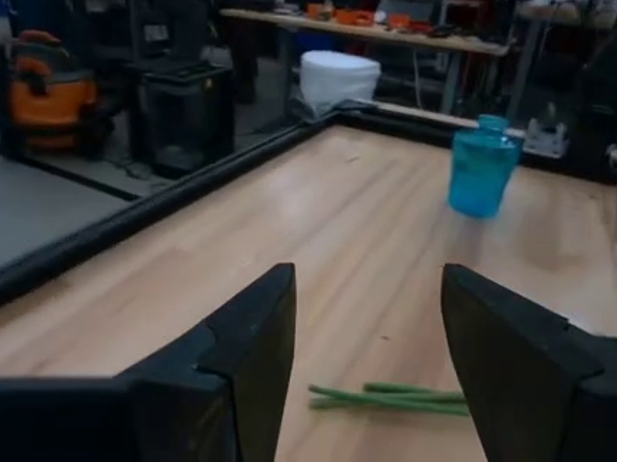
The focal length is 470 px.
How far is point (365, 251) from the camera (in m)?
0.409
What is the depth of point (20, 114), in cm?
233.8
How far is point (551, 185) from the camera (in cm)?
58.5
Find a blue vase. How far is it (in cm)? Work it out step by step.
Pixel: (482, 165)
Edge pixels: (481, 216), (489, 115)
Span in the image = √((489 - 481)² + (216 - 115)²) = 101 px
True span ≈ 10.5 cm
Depth = focal length × true span / span in the image = 470 × 10.5 / 101 = 48.9 cm
